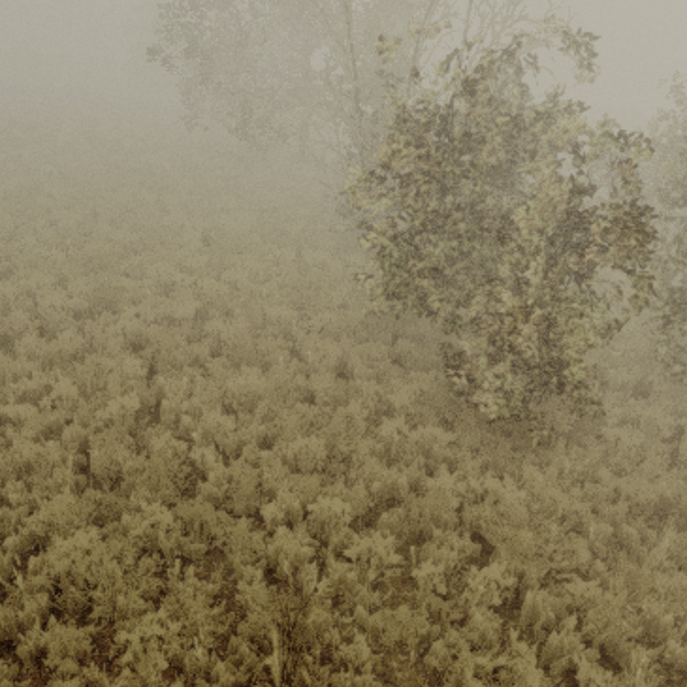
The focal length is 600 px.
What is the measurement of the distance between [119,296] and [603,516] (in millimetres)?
8976

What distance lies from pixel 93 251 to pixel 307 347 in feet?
19.6

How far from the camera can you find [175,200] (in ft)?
59.2

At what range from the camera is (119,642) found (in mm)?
5414

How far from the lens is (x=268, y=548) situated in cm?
640

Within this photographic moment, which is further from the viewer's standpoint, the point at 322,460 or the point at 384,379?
the point at 384,379

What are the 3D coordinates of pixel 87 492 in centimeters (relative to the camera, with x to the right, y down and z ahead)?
(-309, 178, 708)

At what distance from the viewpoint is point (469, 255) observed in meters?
9.74

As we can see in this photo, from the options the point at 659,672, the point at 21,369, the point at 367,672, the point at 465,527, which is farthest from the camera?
the point at 21,369

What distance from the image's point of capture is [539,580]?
6.66 meters

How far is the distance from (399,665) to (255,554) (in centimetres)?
184

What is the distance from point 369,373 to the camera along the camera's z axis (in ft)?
32.7

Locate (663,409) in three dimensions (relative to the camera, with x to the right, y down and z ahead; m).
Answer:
(5.08, 1.04, 10.10)

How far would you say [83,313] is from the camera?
35.7 ft

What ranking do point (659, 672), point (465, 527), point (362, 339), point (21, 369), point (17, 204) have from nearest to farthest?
point (659, 672) < point (465, 527) < point (21, 369) < point (362, 339) < point (17, 204)

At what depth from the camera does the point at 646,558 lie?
7.06 metres

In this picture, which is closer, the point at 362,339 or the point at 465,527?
the point at 465,527

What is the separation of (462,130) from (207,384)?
5.37 m

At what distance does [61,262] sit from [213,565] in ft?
29.1

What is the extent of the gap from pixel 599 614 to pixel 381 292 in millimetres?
5006

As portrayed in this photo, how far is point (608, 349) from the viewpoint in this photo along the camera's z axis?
11474mm

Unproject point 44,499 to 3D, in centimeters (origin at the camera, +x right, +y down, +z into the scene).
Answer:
(-327, 169, 637)

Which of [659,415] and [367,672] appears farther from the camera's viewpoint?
[659,415]
